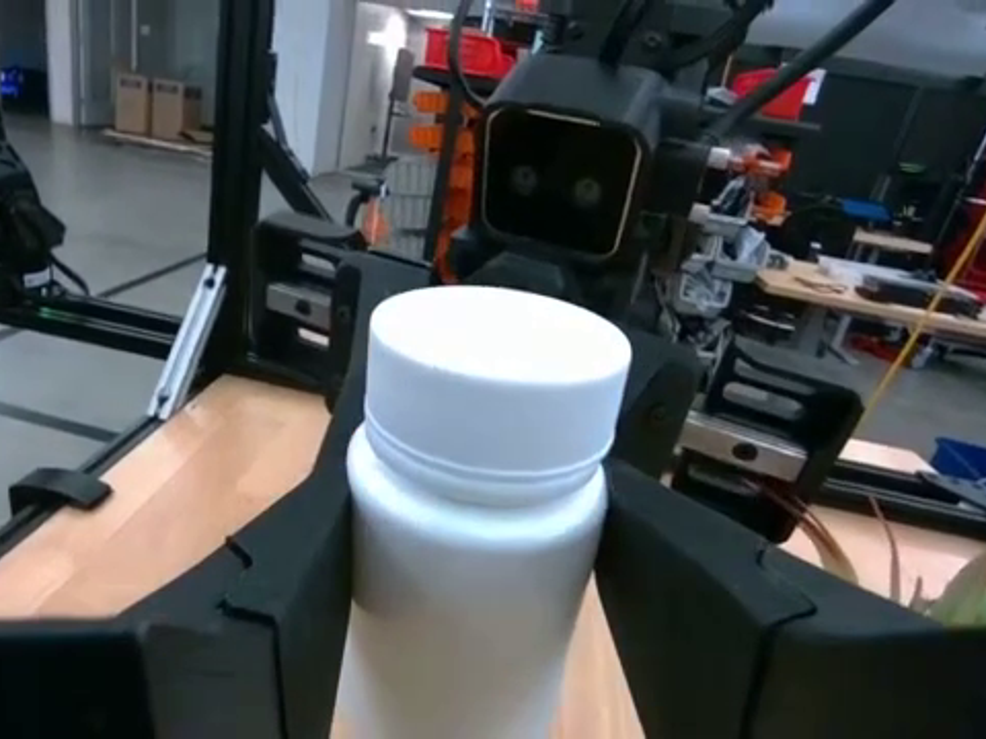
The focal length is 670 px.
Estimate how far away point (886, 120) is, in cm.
364.5
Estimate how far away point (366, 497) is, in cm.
8.9
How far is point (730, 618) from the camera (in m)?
0.064
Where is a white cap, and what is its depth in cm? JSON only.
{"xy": [498, 366], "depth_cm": 8.0}
